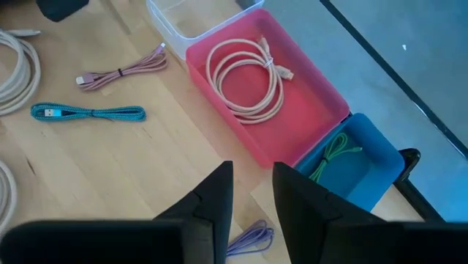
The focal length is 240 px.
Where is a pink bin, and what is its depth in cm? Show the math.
Location: (280, 139)
Edges: (225, 120), (304, 54)
Apparent size = √((304 - 225)² + (120 - 54)²) = 103 px
True size ≈ 19.6 cm
Distance = focal length × true size / apparent size = 240 × 19.6 / 103 = 45.7 cm
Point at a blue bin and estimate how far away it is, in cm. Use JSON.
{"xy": [360, 174], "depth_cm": 46.3}
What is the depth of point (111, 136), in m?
0.390
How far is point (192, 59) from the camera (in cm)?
41.7
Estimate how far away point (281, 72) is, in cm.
47.1
